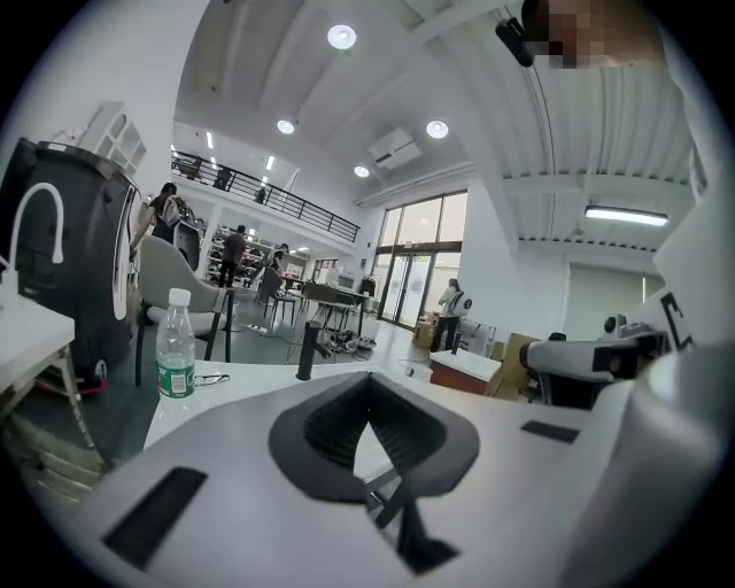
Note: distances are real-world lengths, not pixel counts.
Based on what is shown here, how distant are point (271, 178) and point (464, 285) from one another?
635.1 centimetres

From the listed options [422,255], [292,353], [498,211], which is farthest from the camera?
[422,255]

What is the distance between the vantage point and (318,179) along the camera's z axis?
5.390 m

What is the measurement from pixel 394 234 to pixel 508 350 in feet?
15.867

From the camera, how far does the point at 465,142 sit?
47.73 inches

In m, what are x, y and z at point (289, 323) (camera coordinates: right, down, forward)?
(-1.229, 0.528, 2.645)

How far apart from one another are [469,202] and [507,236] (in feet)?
6.151

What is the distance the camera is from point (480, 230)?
358.0 centimetres

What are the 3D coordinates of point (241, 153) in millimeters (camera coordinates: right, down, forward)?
(-3609, -3997, 3589)

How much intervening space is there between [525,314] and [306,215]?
6.584m

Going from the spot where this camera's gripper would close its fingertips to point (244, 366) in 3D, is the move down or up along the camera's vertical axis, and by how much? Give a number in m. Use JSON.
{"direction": "down", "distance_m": 0.158}

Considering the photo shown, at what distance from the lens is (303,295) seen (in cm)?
106.3

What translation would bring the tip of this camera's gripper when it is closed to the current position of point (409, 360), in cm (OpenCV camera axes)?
(62.8, 97.0, 230.4)

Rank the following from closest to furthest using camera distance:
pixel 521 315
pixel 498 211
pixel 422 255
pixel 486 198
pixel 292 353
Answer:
pixel 292 353
pixel 498 211
pixel 521 315
pixel 486 198
pixel 422 255

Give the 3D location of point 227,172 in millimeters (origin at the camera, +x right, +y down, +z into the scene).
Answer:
(-3971, -3396, 3618)

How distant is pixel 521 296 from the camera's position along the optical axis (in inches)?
109.02

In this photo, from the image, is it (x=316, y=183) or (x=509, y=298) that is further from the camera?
(x=316, y=183)

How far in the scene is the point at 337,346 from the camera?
6.878ft

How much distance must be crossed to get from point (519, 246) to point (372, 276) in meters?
4.489

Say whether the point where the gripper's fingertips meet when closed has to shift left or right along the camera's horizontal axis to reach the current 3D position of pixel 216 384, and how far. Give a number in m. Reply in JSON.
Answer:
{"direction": "left", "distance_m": 0.345}

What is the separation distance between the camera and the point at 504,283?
10.005 ft

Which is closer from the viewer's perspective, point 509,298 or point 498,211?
point 498,211

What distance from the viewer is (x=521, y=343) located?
2508 millimetres

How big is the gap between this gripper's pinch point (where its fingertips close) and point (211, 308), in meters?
0.841

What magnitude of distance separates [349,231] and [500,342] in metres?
6.029

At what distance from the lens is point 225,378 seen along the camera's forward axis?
12.62 inches

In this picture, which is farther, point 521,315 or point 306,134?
point 306,134
